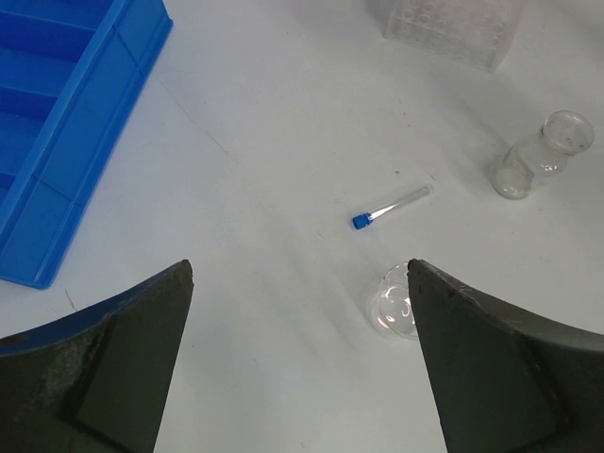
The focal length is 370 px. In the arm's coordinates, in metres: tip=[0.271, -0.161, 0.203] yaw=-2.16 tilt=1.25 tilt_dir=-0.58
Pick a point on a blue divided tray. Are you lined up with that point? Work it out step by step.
Blue divided tray: pixel (92, 44)
Spot straight below the gripper: (309, 326)
Gap right in the picture ≈ -0.190 m
Gap up in the picture ≈ 0.235 m
Picture right, in the arm's axes = (cos(yaw), sin(yaw)) = (cos(-2.16), sin(-2.16)) = (-0.556, -0.831)
Picture up, in the arm's axes = (-sin(yaw), cos(yaw)) = (0.831, -0.556)
Move = gap right · picture right + gap up · picture up = -0.190 · (-0.556, -0.831) + 0.235 · (0.831, -0.556) = (0.301, 0.027) m
New position = tip + move = (0.271, -0.161) + (0.301, 0.027) = (0.572, -0.134) m
Length of the move = √(0.301² + 0.027²) = 0.302 m
Lined up (within 0.02 m)? 0.302 ≥ 0.02, so no
